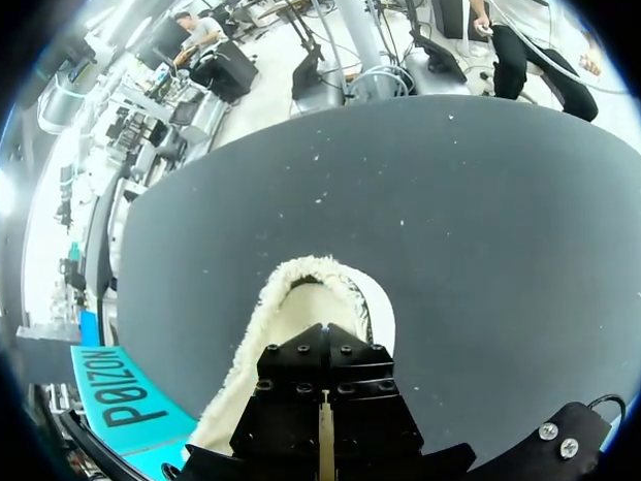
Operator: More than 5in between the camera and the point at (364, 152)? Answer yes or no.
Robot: Yes
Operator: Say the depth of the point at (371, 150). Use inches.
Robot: Around 6.4in.
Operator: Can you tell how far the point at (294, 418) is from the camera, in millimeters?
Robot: Approximately 51mm.
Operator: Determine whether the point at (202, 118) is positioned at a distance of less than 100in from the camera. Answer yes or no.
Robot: Yes
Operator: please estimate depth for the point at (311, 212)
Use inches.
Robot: Roughly 6.7in from the viewpoint.
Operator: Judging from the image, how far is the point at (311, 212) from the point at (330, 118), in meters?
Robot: 0.099m or so.
